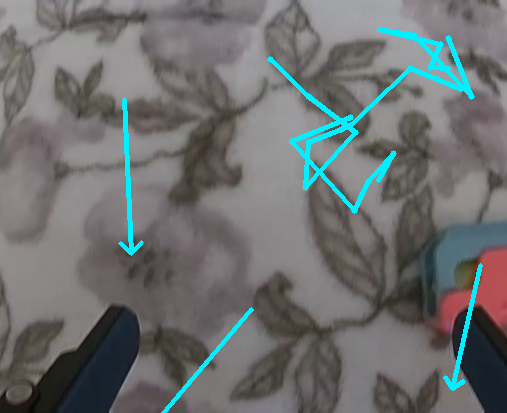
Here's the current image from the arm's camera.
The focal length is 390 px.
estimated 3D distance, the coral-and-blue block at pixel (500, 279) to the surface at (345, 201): 7.1 cm
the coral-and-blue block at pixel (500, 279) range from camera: 12.7 cm
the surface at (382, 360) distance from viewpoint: 14.2 cm
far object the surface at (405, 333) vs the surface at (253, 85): the surface at (253, 85)
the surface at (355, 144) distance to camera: 16.2 cm
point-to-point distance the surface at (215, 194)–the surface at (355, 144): 6.3 cm
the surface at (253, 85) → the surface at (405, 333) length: 12.4 cm
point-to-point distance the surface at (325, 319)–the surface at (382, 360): 2.9 cm
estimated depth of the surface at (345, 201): 15.7 cm
